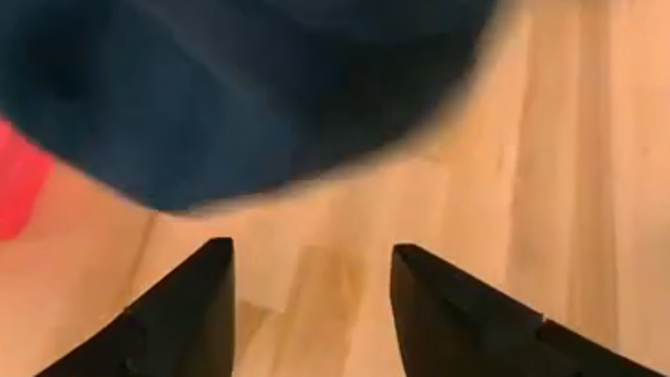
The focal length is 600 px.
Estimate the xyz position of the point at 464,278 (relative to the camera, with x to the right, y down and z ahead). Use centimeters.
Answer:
(1.9, 1.3, 9.2)

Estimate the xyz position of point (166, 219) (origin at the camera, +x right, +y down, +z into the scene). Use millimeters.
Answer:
(-110, 20, 380)

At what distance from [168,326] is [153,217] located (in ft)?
1.059

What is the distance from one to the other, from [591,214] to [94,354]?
42.7 centimetres

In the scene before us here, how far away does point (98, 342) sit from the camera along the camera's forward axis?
0.066 m

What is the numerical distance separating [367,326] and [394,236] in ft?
0.210

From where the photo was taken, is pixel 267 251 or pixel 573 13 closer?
pixel 267 251

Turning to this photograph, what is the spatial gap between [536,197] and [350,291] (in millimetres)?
153

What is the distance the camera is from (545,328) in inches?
3.04

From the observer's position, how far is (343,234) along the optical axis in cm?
39.8

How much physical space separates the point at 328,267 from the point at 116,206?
143 mm

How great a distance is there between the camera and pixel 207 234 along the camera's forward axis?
38.1cm

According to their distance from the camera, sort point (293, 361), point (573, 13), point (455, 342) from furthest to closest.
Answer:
1. point (573, 13)
2. point (293, 361)
3. point (455, 342)

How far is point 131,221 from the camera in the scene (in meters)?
0.375

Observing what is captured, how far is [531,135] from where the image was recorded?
0.461m

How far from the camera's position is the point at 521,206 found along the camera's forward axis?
16.99 inches

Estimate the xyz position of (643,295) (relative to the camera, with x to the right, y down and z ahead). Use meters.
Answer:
(0.201, 0.070, 0.418)

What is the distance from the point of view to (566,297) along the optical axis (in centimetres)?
40.8

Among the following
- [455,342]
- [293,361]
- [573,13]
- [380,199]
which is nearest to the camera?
[455,342]

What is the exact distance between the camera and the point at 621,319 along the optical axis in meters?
0.408

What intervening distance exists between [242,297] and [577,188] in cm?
25.1

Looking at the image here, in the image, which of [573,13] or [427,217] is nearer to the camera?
[427,217]

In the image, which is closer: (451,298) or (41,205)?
(451,298)
